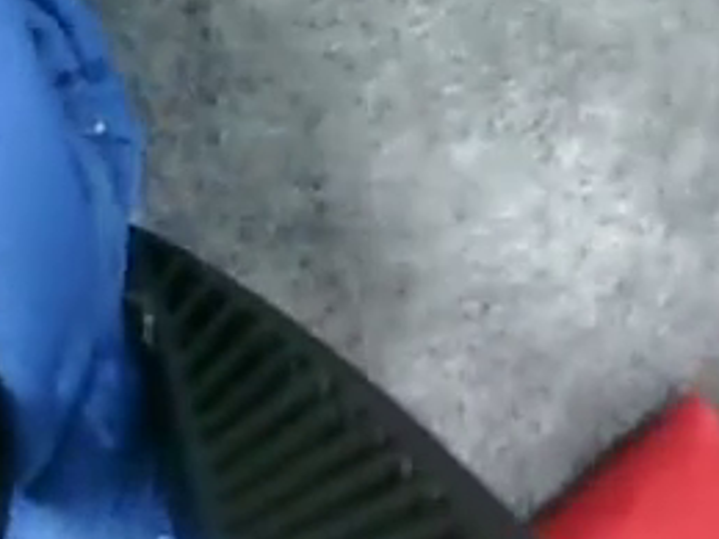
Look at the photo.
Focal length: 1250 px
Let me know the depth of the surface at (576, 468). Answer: 6.6 in
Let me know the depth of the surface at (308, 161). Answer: 5.6 in
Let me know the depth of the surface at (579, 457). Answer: 6.5 in
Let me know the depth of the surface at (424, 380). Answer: 6.2 in
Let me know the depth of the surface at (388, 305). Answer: 6.0 in
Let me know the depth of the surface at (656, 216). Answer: 5.9 in
